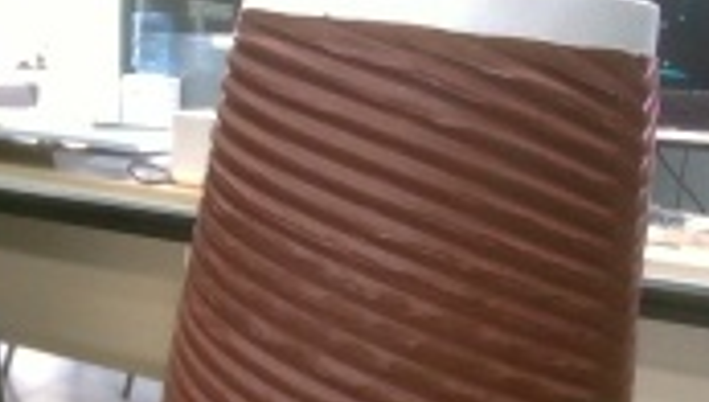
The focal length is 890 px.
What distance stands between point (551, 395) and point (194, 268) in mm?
54

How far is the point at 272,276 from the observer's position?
0.385 feet

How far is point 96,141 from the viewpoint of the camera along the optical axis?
179.1 centimetres

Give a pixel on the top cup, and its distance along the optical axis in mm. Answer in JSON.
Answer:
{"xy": [403, 391], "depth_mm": 113}

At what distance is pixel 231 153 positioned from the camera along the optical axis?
0.125m

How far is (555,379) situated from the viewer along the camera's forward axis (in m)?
0.117

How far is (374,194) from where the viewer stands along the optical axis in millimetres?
112

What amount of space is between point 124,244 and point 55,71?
266.4cm

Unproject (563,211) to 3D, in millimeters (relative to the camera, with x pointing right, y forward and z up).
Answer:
(26, 115, -2)

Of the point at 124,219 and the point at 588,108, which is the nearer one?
the point at 588,108

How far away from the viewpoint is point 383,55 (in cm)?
11.2

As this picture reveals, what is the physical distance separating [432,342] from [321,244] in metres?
0.019

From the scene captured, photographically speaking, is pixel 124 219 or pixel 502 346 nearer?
pixel 502 346

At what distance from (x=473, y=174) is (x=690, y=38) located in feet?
5.793

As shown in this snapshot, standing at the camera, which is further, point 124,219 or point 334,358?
point 124,219

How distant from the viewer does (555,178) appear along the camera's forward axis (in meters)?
0.115

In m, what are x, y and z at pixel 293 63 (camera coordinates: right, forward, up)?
(-0.008, 0.117, 0.017)

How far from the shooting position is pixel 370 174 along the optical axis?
11.3cm
